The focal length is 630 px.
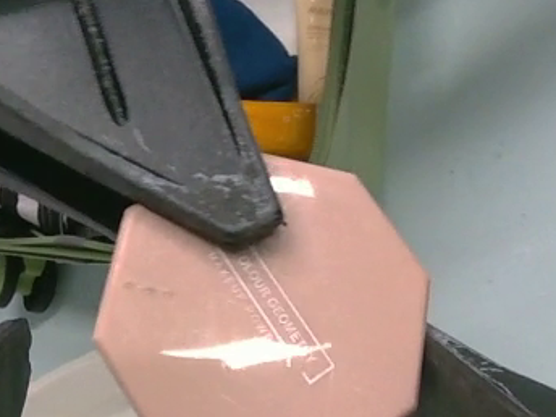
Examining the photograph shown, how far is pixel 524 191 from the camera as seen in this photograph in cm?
38.3

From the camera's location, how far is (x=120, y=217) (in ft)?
0.483

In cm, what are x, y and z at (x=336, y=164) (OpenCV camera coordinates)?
(3.1, -2.3, 34.0)

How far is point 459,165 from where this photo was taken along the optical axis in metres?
0.407

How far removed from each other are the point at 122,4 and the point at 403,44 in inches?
13.06

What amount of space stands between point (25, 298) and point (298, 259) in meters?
0.512

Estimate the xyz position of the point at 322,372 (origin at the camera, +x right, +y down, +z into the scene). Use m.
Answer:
(0.009, 0.032, 0.125)

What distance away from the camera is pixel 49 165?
14.7cm

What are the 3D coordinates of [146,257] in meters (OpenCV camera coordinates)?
(-0.027, 0.010, 0.128)

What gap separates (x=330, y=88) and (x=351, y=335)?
0.721ft

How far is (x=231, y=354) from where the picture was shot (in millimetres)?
124

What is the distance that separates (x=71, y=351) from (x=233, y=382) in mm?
490

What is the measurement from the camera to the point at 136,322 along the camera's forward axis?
0.404ft

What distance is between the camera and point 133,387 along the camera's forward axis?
4.71 inches

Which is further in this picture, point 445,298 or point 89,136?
point 445,298

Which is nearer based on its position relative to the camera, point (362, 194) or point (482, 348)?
point (362, 194)

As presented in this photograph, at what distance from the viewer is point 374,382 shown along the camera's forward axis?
126 mm

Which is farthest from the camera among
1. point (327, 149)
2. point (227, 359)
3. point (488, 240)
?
point (488, 240)

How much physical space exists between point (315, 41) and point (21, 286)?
1.143 feet

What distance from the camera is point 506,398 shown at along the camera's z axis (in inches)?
3.80

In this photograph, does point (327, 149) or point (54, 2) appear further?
point (327, 149)

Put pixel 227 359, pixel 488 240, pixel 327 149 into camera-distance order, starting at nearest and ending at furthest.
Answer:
1. pixel 227 359
2. pixel 327 149
3. pixel 488 240
